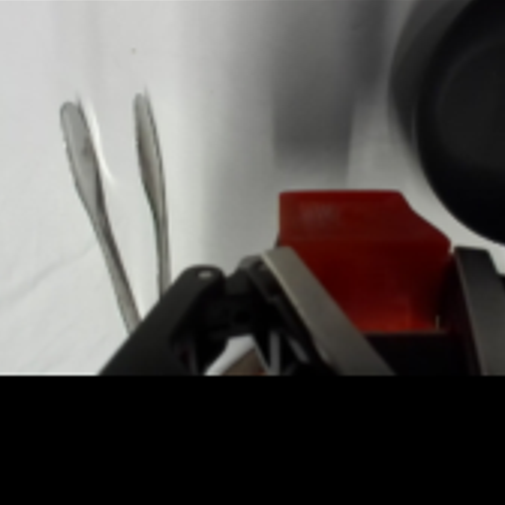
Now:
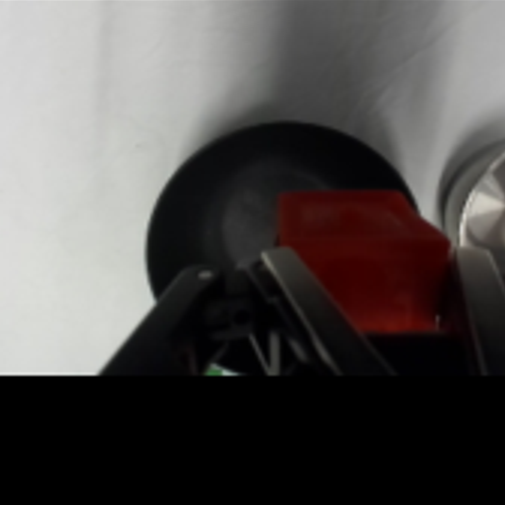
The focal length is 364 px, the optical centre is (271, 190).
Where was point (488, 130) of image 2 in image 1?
out of view
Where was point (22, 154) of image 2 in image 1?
[232, 50]
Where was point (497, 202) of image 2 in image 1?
out of view
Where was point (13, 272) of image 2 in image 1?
[221, 178]
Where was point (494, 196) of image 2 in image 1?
out of view
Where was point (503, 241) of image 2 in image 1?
out of view
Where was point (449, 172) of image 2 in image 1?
out of view
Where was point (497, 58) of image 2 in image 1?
out of view
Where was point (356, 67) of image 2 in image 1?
out of view
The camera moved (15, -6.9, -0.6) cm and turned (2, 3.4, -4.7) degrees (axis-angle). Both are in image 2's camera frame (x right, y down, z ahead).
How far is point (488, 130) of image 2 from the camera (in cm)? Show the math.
Match in image 1: out of view, so can't triangulate
Estimated depth ~ 27.8 cm
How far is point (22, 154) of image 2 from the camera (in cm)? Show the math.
Match in image 1: (232, 50)
Lens distortion: small
Without the rotation = (232, 50) rotated by (-2, -3.4, 4.7) degrees = (222, 60)
Parallax in x = 222 - 22 = 200 px
Pixels from centre = 222 - 271 = -49 px
Depth = (focal length * move right - pixels from centre * move ahead) / parallax = (364 * 15 - (-49) * (-0.6)) / 200 = (5460 - 29.4) / 200 = 5430.6 / 200 = 27.2 cm
